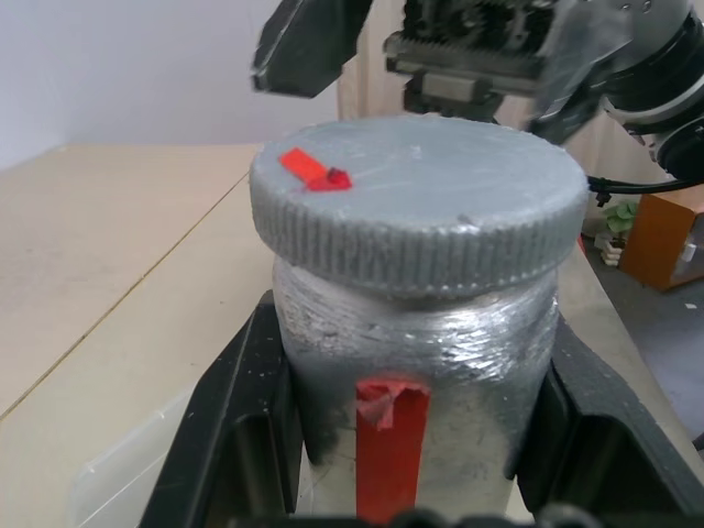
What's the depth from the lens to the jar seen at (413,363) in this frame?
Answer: 5.6 cm
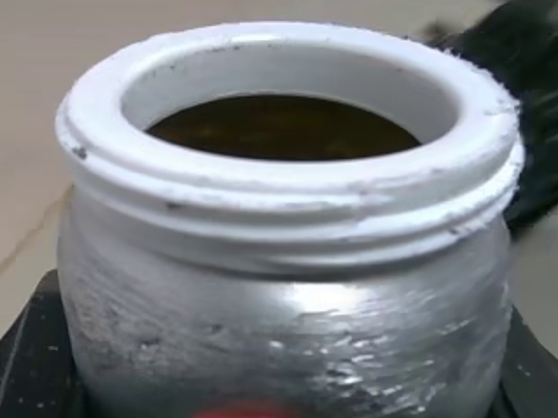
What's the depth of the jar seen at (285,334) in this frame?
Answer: 5.5 cm
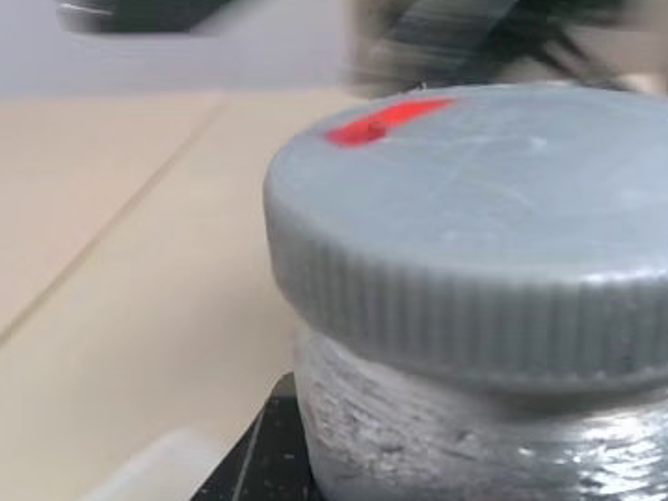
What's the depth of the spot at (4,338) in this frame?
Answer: 40.4 cm
